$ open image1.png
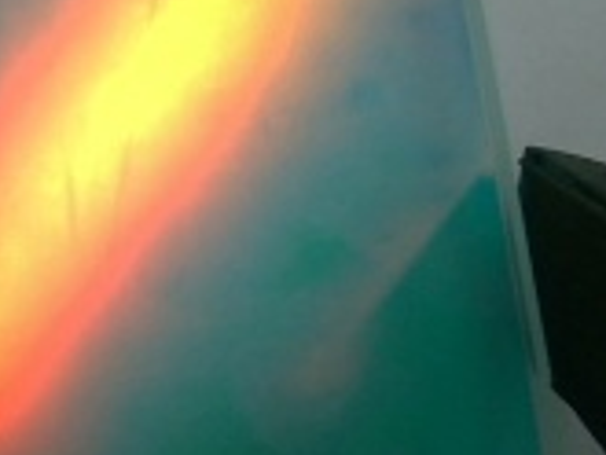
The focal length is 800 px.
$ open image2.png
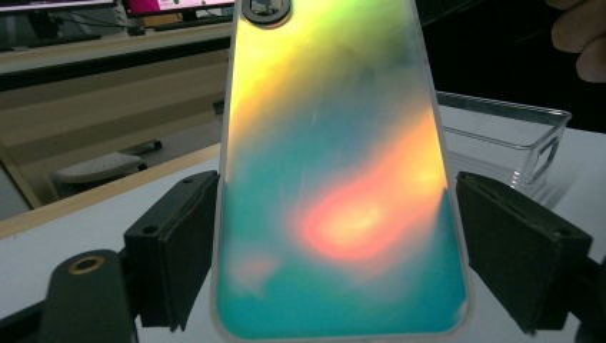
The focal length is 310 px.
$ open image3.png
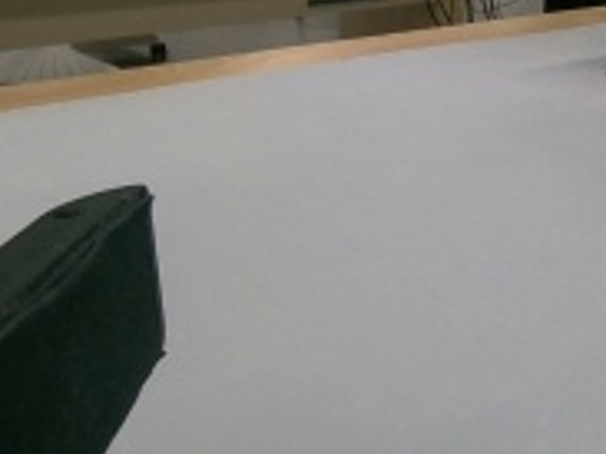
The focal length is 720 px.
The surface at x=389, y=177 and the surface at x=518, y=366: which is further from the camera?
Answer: The surface at x=389, y=177.
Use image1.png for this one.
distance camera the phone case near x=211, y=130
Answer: 89 millimetres.
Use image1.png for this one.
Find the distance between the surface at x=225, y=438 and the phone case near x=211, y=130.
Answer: 33 millimetres.
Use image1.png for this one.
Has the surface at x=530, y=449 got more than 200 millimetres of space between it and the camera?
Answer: No.
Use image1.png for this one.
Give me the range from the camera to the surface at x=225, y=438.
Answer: 83 millimetres.
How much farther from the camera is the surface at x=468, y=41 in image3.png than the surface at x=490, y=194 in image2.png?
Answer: 434 millimetres.
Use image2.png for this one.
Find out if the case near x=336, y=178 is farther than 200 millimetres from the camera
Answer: No.
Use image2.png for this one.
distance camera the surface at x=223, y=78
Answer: 1463 millimetres.
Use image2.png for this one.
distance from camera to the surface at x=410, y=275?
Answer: 85 millimetres.
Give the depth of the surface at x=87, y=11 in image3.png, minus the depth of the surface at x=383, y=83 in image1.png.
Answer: 1305 millimetres.
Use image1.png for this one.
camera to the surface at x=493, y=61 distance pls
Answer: 127 millimetres.
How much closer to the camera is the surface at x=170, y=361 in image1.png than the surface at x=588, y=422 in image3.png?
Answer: 123 millimetres.
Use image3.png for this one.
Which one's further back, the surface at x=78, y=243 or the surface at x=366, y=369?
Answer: The surface at x=366, y=369.
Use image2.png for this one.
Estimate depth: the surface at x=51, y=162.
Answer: 1173 millimetres.
